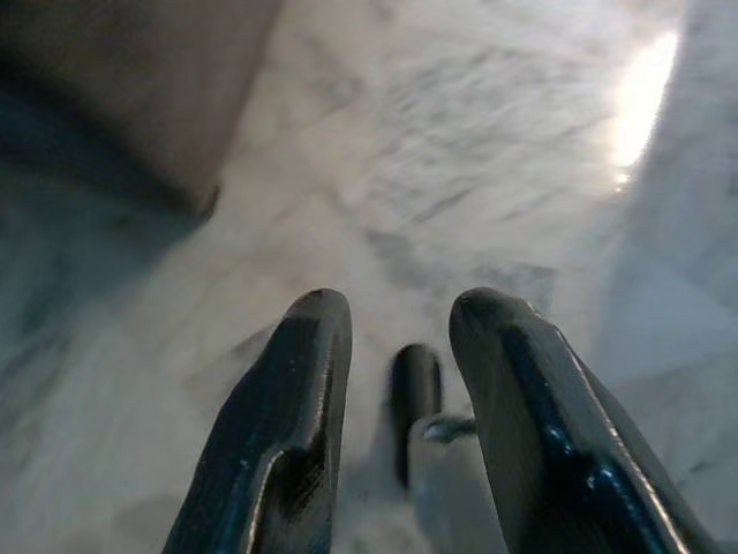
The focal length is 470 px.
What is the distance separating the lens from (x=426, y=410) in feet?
1.97

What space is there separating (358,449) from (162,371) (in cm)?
29.6

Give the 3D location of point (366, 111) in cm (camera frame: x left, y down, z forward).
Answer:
(1.3, -24.9, 69.8)

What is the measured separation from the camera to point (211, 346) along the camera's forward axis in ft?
2.13

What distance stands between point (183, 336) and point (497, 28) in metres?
0.67

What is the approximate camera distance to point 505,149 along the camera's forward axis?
2.241ft

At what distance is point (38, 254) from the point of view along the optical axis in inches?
32.15

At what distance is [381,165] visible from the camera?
675 millimetres

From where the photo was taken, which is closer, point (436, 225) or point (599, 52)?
point (436, 225)

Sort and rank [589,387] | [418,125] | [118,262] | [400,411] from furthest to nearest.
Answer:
1. [118,262]
2. [418,125]
3. [400,411]
4. [589,387]

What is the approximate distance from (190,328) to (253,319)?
9.8 centimetres

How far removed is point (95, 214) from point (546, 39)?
80.7 cm

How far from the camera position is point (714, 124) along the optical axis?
759 mm

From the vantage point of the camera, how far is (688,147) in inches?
29.51

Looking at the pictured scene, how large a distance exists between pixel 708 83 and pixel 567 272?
42.7 centimetres

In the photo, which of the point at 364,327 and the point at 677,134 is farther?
the point at 677,134

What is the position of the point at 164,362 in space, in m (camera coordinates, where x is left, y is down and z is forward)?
(0.298, 0.120, 0.661)

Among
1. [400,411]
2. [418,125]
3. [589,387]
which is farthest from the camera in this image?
[418,125]

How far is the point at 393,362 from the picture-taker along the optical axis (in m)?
0.64

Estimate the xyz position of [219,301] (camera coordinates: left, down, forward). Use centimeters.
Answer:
(22.0, 3.4, 66.3)

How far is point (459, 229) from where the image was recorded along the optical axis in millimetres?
662

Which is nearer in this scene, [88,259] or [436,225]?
[436,225]

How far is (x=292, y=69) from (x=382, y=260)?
343mm
